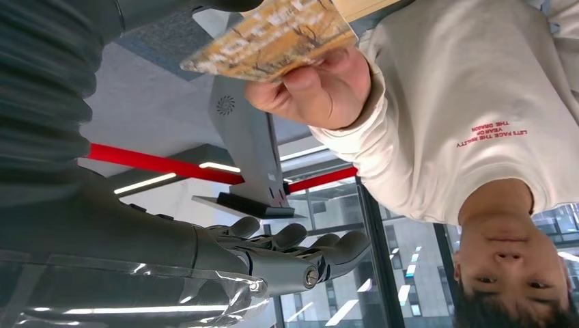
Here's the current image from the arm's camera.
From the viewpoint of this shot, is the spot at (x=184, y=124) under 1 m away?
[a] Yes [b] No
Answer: b
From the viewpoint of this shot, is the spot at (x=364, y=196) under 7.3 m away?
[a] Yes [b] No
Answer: a
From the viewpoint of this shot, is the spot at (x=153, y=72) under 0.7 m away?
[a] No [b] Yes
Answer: a
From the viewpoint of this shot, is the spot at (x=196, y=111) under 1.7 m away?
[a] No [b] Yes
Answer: a
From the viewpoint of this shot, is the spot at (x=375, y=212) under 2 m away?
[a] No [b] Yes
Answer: a
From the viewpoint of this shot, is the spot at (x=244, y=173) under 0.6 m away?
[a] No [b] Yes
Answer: a
